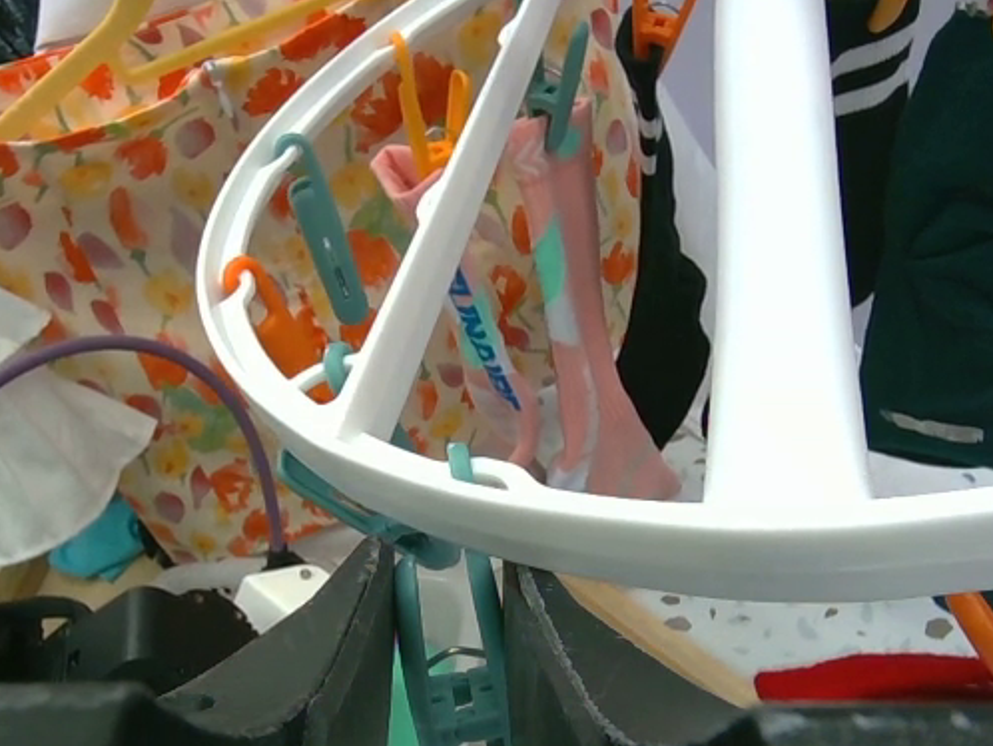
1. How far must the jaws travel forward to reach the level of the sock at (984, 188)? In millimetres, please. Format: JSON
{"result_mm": 220}
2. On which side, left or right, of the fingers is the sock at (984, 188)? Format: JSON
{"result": "right"}
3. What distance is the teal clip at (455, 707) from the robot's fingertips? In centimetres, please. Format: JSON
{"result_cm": 2.7}
